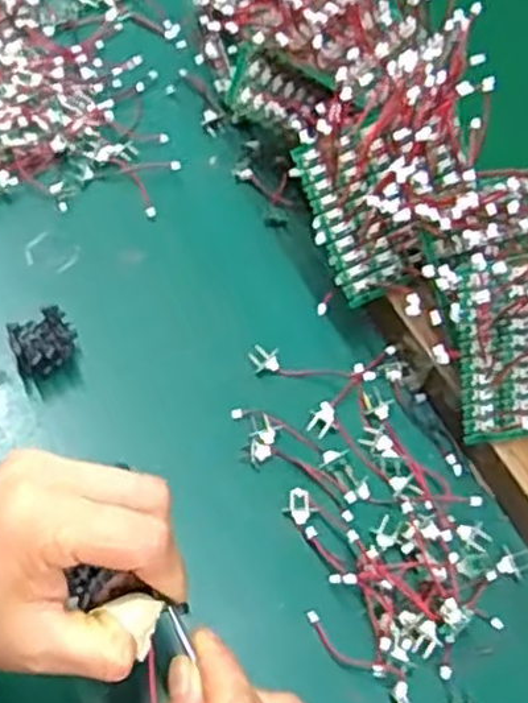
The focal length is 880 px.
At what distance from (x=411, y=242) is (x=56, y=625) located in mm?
269

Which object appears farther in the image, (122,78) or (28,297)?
(122,78)

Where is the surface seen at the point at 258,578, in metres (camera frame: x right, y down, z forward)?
(-0.003, 0.106, 0.404)

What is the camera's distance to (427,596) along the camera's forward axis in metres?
0.399

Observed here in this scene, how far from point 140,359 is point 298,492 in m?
0.112

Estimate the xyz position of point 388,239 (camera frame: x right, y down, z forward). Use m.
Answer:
(0.060, -0.054, 0.457)

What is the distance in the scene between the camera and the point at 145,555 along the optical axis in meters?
0.278

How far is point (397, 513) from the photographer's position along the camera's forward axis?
423 millimetres

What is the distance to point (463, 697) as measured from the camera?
0.380 metres

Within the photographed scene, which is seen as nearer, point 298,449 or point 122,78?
point 298,449

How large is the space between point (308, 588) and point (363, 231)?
0.178 meters

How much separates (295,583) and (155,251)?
8.15 inches

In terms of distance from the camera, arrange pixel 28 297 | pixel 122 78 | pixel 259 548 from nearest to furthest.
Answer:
pixel 259 548
pixel 28 297
pixel 122 78

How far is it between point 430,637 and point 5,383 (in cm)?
24.2

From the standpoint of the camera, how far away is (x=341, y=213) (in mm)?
452

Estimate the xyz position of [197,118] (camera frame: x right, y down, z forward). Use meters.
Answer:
(-0.043, -0.143, 0.564)

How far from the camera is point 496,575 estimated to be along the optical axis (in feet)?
1.348

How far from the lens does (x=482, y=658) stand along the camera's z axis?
0.392m

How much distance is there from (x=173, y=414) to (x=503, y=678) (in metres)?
0.198

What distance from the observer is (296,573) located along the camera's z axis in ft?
1.321

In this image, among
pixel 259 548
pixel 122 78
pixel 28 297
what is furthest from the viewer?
pixel 122 78

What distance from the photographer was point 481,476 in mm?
442

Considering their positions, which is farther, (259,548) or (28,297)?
(28,297)
